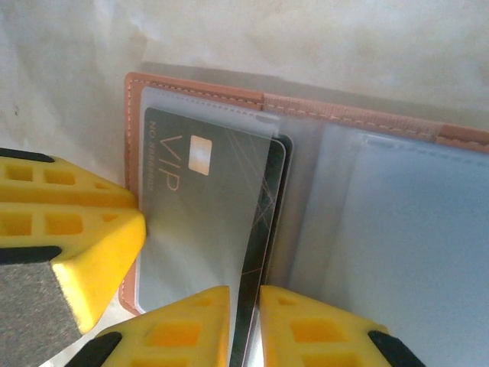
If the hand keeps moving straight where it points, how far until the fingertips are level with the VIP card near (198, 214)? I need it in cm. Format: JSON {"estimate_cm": 1.5}
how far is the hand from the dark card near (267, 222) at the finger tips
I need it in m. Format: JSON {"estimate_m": 0.027}
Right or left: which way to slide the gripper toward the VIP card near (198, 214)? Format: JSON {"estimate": "left"}
